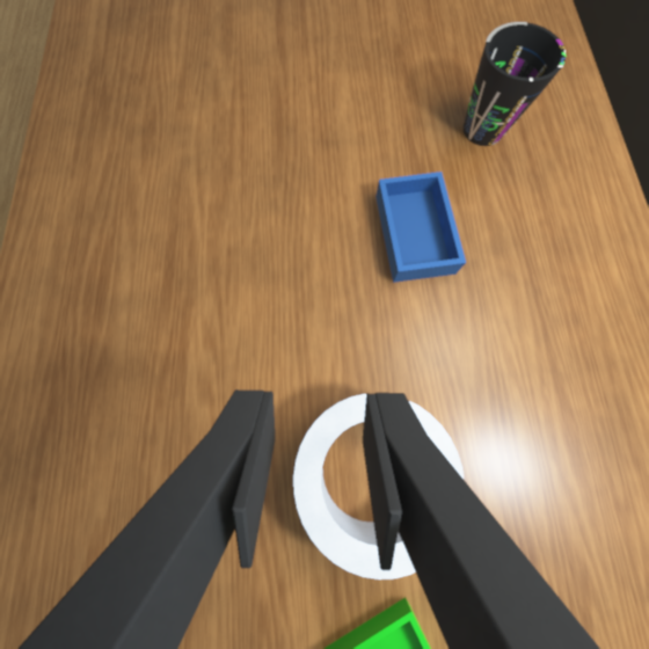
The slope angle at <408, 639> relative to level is 0 degrees.
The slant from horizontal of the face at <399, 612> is 89 degrees.
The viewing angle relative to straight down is 15 degrees.
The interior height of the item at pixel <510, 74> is 0.074 m.
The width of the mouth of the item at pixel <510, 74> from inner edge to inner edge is 0.059 m.
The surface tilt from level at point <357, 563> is 0 degrees.
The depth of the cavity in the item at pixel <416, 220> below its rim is 0.020 m.
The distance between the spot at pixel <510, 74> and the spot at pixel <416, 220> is 0.129 m.
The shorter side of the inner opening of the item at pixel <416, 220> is 0.049 m.
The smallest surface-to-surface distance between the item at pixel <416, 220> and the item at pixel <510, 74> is 0.066 m.
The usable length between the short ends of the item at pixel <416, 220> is 0.083 m.
